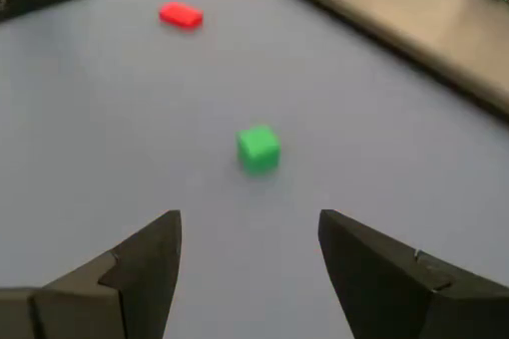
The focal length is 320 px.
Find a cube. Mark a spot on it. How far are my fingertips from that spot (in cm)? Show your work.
Where the fingertips would meet: pixel (250, 221), depth ≈ 10.9 cm
Cube: pixel (258, 149), depth ≈ 29.1 cm
Ahead = object depth - fingertip depth = 29.1 - 10.9 = 18.2 cm
Right of the fingertips ≈ 2.5 cm
Down from the fingertips ≈ -3.4 cm
Straight-line distance = sqrt(ahead^2 + right^2 + down^2) = sqrt(18.2^2 + 2.5^2 + (-3.4)^2) = 18.7 cm
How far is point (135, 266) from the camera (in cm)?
6.6
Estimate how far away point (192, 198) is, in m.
0.296
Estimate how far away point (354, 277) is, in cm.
8.3
